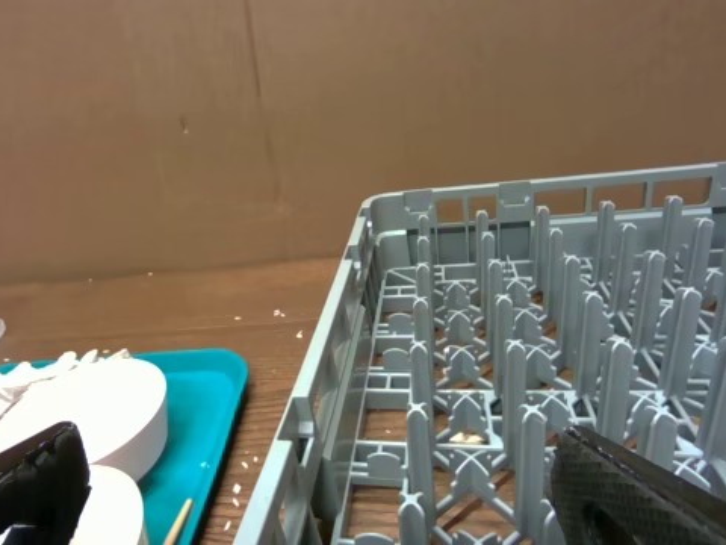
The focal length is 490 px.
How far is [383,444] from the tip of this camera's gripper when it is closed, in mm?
228

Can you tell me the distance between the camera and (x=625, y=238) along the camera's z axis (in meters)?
0.414

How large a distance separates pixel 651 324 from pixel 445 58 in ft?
1.097

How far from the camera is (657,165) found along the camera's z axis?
1.868ft

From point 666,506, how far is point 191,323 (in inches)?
20.49

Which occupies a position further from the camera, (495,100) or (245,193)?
(245,193)

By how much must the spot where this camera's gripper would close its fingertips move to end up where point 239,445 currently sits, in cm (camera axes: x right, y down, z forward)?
(-8.3, 9.4, 26.2)

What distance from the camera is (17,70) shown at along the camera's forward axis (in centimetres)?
56.0

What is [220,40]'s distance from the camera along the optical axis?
0.533 meters

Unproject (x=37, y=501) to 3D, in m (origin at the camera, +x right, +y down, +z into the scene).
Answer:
(-0.053, 0.037, 0.075)

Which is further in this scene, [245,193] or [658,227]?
[245,193]

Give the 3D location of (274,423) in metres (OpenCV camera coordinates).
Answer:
(-0.069, 0.116, 0.374)

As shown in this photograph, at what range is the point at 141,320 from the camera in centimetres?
55.1

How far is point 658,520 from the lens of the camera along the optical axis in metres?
0.071

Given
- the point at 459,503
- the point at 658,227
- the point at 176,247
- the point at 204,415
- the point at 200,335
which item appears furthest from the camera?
the point at 176,247

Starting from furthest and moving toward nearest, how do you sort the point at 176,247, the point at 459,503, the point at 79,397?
the point at 176,247 > the point at 79,397 > the point at 459,503

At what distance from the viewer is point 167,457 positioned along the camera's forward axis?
348 mm

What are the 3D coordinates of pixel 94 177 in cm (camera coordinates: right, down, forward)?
(-35.6, -12.5, 61.8)

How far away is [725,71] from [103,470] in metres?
0.654

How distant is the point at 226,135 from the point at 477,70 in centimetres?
29.5

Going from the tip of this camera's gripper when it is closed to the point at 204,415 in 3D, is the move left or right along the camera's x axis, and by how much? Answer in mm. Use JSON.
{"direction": "left", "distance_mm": 119}

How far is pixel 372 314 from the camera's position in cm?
47.3

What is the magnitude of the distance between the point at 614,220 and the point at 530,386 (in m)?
0.184

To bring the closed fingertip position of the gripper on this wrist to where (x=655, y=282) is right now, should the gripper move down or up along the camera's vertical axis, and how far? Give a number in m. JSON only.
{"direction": "up", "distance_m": 0.028}

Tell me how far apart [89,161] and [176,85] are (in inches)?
6.43

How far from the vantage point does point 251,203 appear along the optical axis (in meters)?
0.618

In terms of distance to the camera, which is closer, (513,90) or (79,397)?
(79,397)
